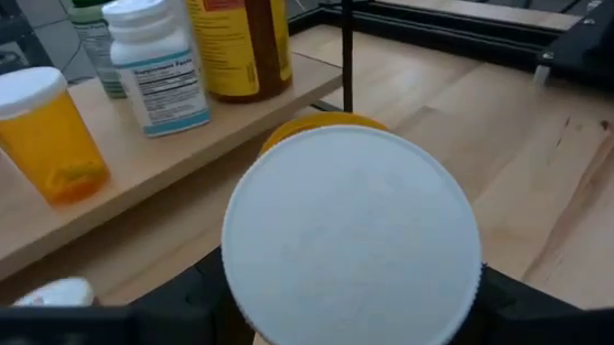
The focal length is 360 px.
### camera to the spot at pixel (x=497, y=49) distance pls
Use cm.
38.9

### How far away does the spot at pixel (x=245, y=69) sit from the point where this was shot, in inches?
10.1

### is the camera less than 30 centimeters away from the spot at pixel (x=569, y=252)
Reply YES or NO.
YES

